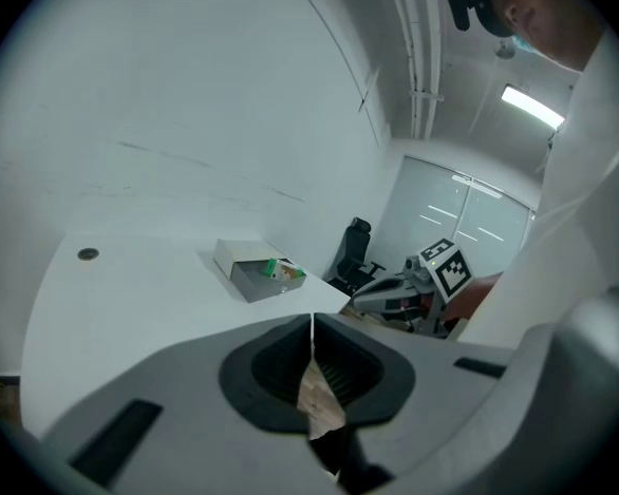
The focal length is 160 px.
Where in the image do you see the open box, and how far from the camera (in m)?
(248, 284), 0.399 m

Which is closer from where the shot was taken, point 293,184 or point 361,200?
point 293,184

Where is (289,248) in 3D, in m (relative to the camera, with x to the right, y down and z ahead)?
(-0.144, 0.008, 1.167)

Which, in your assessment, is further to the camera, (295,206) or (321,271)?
(321,271)

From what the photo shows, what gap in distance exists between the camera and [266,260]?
545 mm

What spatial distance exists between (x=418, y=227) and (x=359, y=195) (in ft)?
3.272

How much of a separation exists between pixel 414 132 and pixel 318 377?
3085 mm

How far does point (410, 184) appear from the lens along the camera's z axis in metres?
1.987

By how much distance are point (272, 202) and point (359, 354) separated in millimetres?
856

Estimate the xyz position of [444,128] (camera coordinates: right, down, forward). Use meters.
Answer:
(2.049, -1.778, 1.592)

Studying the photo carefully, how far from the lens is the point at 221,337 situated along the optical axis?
72mm

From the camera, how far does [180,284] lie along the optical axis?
0.335 meters

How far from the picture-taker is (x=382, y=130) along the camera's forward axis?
1656 mm

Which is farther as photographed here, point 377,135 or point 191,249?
point 377,135

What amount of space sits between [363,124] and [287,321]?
5.701 feet

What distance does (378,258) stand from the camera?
2307mm

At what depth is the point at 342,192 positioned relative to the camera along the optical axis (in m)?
1.466

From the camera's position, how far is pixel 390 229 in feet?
7.200
